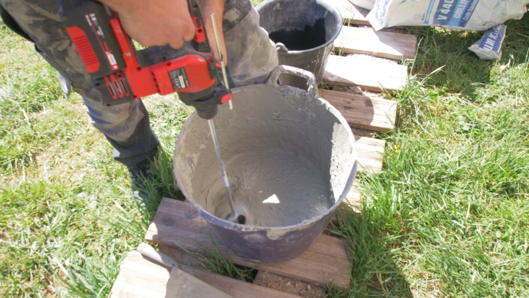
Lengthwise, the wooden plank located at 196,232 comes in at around 51.1 centimeters.
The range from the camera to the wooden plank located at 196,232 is 93.7 centimeters.
